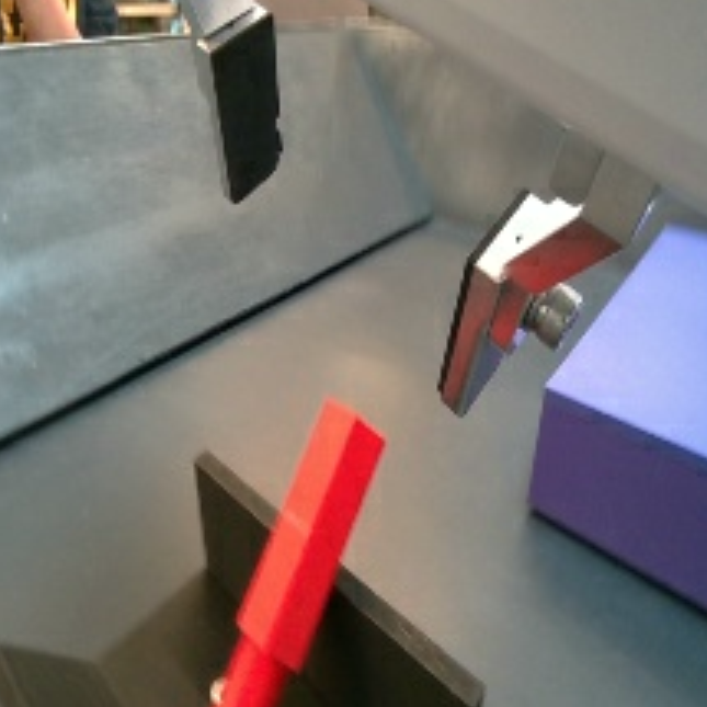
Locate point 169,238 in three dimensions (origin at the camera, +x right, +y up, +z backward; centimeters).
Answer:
(-13.8, 6.5, -37.7)

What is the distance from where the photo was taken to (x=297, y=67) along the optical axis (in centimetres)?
53.3

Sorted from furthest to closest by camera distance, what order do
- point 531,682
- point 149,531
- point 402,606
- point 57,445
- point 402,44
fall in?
point 402,44 → point 57,445 → point 149,531 → point 402,606 → point 531,682

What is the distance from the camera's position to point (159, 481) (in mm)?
262

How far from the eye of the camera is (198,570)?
221 mm

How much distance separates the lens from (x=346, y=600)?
15.1 centimetres

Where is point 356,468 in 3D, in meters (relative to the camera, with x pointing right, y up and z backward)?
(0.001, -0.025, -0.147)

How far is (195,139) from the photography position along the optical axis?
1.390 ft

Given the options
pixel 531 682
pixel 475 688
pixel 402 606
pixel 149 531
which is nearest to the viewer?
pixel 475 688

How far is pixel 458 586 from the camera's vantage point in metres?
0.220

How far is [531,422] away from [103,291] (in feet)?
0.918

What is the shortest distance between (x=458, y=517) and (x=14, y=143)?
337 millimetres

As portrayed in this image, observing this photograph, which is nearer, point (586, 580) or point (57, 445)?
point (586, 580)

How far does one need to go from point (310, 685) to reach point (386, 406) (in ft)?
0.519

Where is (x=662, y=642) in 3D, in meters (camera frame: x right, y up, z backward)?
(0.120, -0.085, -0.204)

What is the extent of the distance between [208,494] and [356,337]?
20.4 cm

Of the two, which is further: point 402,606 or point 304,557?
point 402,606

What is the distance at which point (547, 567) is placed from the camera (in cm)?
23.0

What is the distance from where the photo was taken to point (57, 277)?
31.9 centimetres

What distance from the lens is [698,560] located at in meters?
0.209

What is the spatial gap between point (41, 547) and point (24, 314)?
0.415ft

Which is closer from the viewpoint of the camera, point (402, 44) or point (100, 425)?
point (100, 425)

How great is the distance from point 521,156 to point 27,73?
43.2 cm
